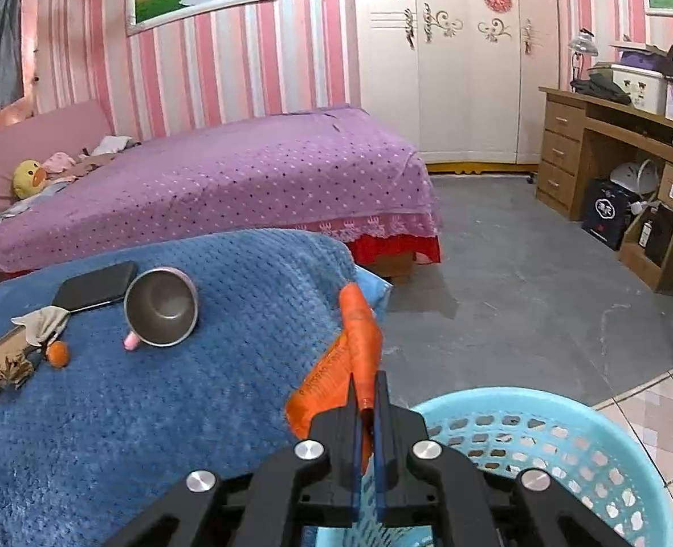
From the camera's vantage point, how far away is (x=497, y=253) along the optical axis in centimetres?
140.9

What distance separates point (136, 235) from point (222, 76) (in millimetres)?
2081

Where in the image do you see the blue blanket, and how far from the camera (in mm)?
[136, 429], 246 mm

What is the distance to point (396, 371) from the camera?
36.21 inches

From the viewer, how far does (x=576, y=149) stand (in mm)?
1484

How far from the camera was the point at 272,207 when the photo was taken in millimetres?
1033

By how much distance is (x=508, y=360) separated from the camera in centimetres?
90.0

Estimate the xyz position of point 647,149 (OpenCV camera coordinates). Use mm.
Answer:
(1305, -559, 984)

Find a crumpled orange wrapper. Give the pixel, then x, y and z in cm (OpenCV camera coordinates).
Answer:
[353, 349], at (0.6, 2.7, 12.4)

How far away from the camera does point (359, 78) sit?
6.724ft

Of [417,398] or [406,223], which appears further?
[406,223]

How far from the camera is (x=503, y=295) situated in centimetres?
116.1

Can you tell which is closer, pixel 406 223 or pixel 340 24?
pixel 406 223

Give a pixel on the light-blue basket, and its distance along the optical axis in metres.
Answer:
(620, 486), 0.168 metres

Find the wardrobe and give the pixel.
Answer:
[466, 58]

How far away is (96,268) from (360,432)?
561 mm

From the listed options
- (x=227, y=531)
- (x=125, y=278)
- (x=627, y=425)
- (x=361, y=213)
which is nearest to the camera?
(x=227, y=531)

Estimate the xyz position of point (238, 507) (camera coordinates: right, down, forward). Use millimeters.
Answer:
(-23, 51, 63)

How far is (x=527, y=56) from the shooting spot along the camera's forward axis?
6.365 ft

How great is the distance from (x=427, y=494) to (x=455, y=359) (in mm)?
946

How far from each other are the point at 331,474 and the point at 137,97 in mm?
3336
